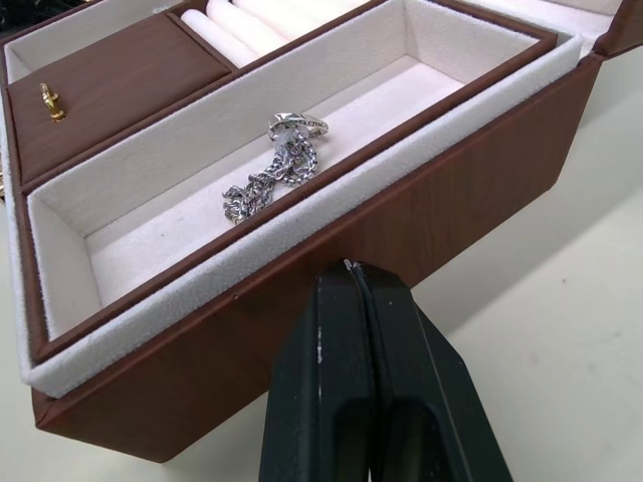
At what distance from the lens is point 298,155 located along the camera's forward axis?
0.146 m

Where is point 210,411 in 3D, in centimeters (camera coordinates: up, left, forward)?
(-4.9, 3.2, 11.2)

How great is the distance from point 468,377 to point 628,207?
0.374 ft

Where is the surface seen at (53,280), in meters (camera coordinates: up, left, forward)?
(-0.011, 0.073, 0.106)

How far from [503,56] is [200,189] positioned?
0.393ft

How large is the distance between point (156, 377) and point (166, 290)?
2.2cm

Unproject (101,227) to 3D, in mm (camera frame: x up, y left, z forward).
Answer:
(5, 86, 153)

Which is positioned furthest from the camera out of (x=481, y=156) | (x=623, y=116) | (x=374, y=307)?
(x=623, y=116)

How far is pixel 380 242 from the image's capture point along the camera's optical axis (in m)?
0.105

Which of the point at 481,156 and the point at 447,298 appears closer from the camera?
the point at 481,156

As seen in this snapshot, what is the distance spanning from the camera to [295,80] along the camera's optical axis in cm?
15.6

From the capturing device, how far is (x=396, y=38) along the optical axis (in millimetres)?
169

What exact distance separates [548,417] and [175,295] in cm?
10.1

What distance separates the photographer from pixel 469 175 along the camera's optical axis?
0.108 meters

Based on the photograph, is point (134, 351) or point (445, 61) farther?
point (445, 61)

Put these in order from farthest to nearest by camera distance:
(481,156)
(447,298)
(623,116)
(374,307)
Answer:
(623,116)
(447,298)
(481,156)
(374,307)

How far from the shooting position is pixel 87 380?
0.082 m

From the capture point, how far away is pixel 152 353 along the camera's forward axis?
0.083 meters

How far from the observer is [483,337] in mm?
122

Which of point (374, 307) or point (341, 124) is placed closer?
point (374, 307)

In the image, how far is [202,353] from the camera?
92 mm

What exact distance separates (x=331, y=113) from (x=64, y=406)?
135 millimetres

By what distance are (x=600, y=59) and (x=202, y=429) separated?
158mm
